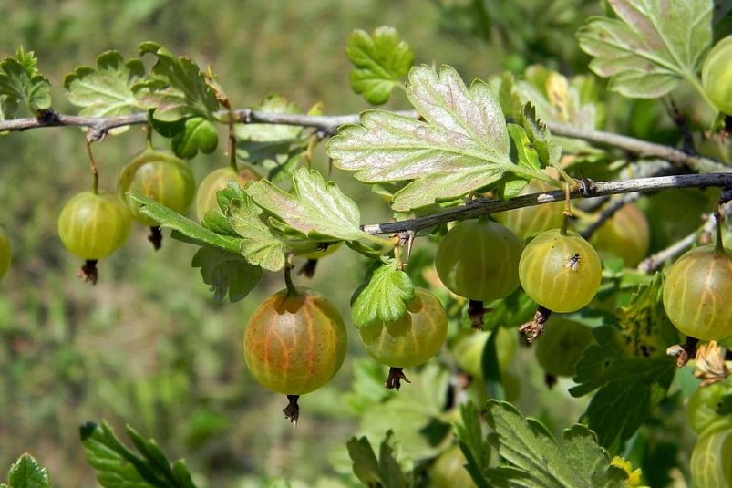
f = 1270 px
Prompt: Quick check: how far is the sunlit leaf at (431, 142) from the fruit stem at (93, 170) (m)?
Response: roughly 0.070 m

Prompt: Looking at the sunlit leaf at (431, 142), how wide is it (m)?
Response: roughly 0.027 m

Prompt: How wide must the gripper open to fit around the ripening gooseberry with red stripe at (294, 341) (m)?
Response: roughly 0.016 m

